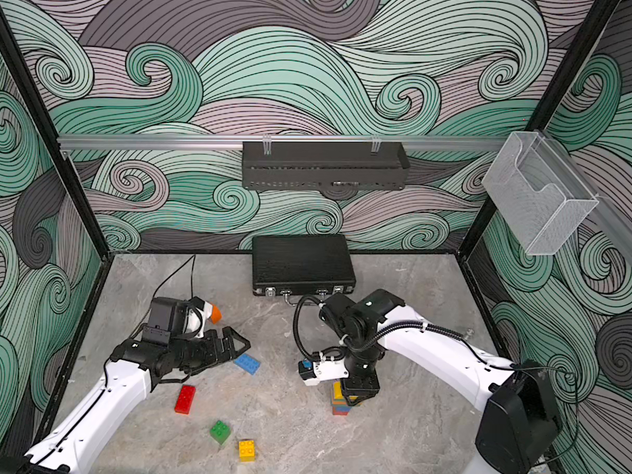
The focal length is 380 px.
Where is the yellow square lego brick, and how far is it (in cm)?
(246, 449), 80.7 cm
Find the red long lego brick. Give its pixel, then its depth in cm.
(187, 393), 90.9 cm
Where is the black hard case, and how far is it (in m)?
(280, 264), 1.126 m
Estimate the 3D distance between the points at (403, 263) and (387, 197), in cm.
22.2
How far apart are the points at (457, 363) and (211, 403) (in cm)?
59.2
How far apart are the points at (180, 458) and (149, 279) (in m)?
0.553
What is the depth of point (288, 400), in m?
0.917
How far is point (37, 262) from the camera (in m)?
0.931
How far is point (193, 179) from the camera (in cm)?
108.3
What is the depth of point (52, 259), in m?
0.993
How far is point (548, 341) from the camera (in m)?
0.922
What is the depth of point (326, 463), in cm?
82.7
